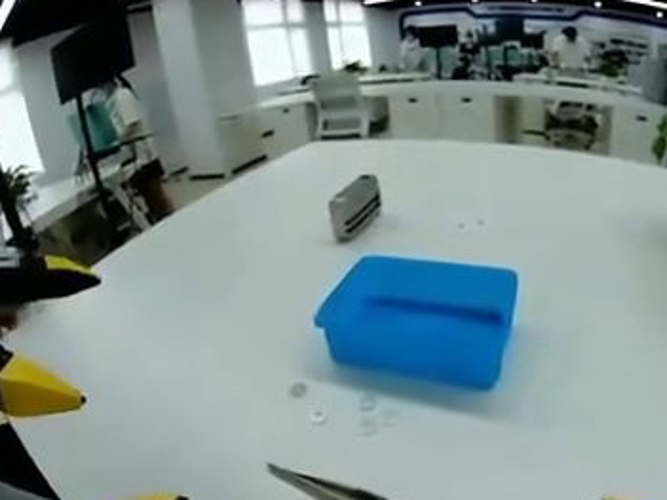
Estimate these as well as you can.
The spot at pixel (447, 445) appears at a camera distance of 26.1 cm.
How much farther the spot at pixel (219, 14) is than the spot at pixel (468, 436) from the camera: 346.9 cm.
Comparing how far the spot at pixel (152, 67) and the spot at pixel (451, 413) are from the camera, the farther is the spot at pixel (152, 67).
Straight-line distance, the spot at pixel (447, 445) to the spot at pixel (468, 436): 1.8 cm.
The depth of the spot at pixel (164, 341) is 44.9 cm.
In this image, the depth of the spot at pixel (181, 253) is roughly 67.7 cm.
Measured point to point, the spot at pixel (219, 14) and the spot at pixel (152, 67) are 110.9 cm apart.
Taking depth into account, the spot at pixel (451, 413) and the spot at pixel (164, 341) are 34.1 cm apart.
